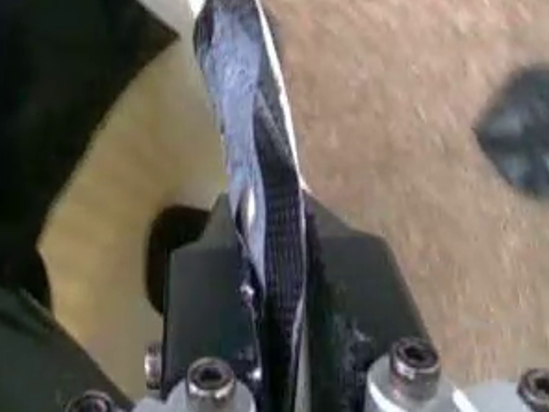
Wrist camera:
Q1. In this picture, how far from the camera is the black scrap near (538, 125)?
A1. About 0.400 m

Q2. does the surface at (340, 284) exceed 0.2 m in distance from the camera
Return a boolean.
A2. False

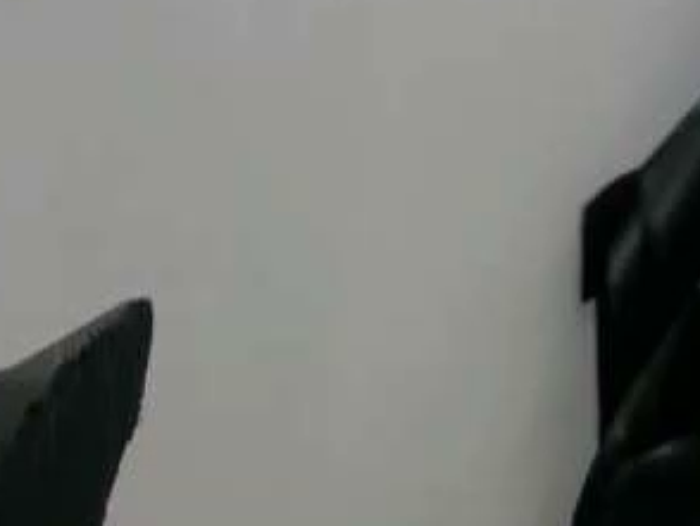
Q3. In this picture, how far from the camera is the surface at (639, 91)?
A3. About 0.502 m

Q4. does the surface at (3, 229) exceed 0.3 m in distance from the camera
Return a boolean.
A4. True

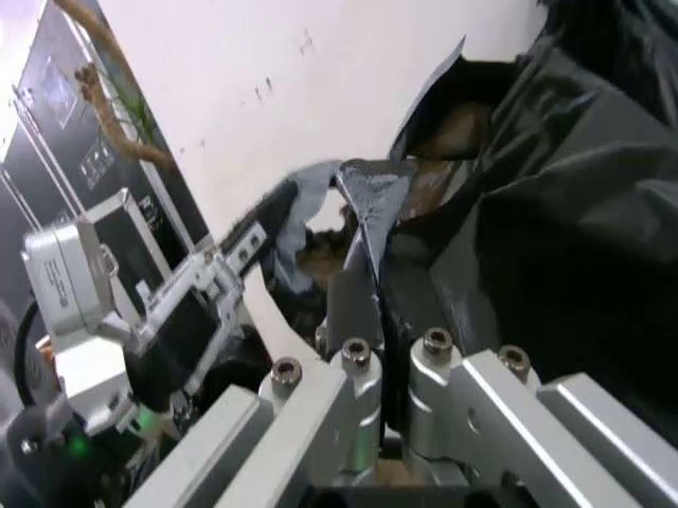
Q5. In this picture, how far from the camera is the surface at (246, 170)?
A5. About 0.698 m

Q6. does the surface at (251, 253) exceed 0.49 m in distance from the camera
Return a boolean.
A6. False

